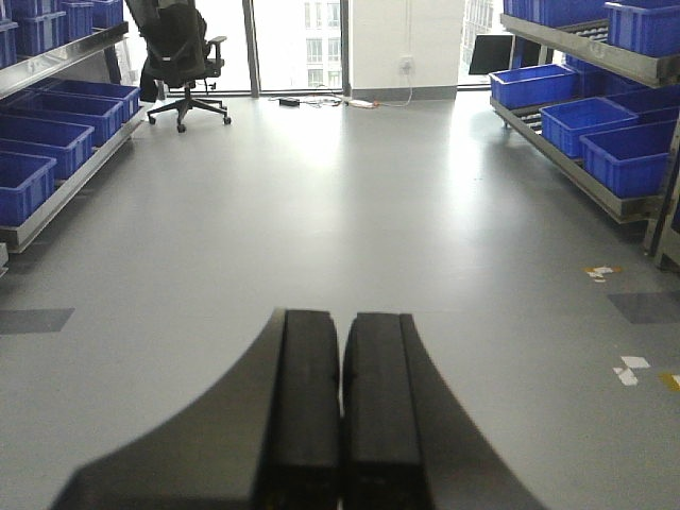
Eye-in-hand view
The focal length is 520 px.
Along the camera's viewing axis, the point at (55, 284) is one hundred ninety-eight centimetres out.
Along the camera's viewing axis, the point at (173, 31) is three hundred sixty-four centimetres out.
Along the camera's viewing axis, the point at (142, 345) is one hundred sixty-four centimetres out.
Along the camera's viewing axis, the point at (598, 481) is one hundred nineteen centimetres out.
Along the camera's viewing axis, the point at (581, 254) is two hundred six centimetres out.
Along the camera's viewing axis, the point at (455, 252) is two hundred twelve centimetres out.
